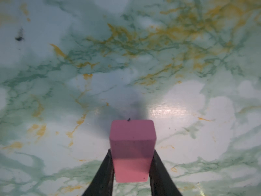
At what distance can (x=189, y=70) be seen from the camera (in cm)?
7.9

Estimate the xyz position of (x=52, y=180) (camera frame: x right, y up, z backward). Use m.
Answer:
(-0.094, -0.093, -0.136)

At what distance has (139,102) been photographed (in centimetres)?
8.8

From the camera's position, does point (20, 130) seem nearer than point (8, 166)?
Yes

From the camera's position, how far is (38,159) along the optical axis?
0.12 m

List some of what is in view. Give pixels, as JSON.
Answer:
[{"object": "pink block", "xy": [132, 135]}]

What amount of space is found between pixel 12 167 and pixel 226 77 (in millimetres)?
219

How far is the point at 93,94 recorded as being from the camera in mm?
83

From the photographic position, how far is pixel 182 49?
7.2 centimetres

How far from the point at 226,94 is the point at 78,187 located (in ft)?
0.62

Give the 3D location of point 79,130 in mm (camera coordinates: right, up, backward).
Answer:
(-46, -27, -100)

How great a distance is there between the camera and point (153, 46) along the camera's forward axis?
70 millimetres

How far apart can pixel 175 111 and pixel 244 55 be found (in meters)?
0.06

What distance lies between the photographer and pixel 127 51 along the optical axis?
71mm

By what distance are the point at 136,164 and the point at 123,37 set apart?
82 mm

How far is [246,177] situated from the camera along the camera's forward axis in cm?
15.5

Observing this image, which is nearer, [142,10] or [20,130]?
[142,10]

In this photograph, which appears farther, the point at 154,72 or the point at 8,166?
the point at 8,166
